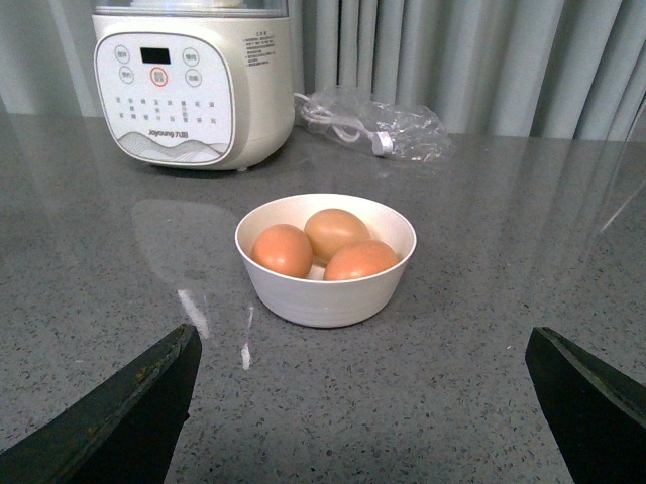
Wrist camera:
Find how much deeper the surface at [241, 251] is than the surface at [371, 448] in this image. I need it in cm. roughly 5.8 cm
Can you tell if the surface at [423, 120] is closer to the camera than the surface at [530, 238]? nope
how far apart the surface at [547, 156] and the surface at [101, 221]
I need it in cm. roughly 58.1 cm
Next, the distance between the surface at [241, 251] and the surface at [530, 238]. I need it in cm. roughly 26.8 cm
Estimate depth: the surface at [101, 221]. I need it in cm. roughly 38.2 cm
So how far away from us is the surface at [547, 156] in this picture (cm)? roughly 57.7 cm
